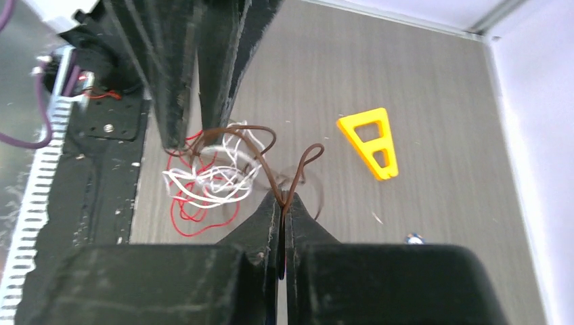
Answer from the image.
- Looking at this photo, is point 530,103 or point 179,214 farther from where the picture was taken? Answer in a sentence.
- Looking at point 530,103 and point 179,214, the one further back is point 530,103.
- In the actual world, point 166,87 is how far from point 179,214 in inches? Round it. Answer in a sentence.
- In the real scene, point 166,87 and point 179,214 are separated by 13 in, point to point.
- So how far away from us is point 22,41 in this picture in inches? Round it. Tell me briefly.
- Point 22,41 appears at a camera distance of 17 in.
- what is distance of point 428,115 to the camera
Answer in inches. Round it. Tell me briefly.
- Point 428,115 sits 23 in from the camera.
- Point 307,198 vs point 166,87: is the first one farther from the camera? Write 1 for yes and 0 for no.
- 1
- Tell me the distance between the camera and point 503,303. Answer in inches. Round it. Tell me briefly.
- Along the camera's viewing axis, point 503,303 is 20 in out.
- Let me check the distance from point 530,103 to point 307,198. Answer in inches. Round it. Answer in a sentence.
- Measured in 3D, the distance from point 530,103 to point 307,198 is 21 in.
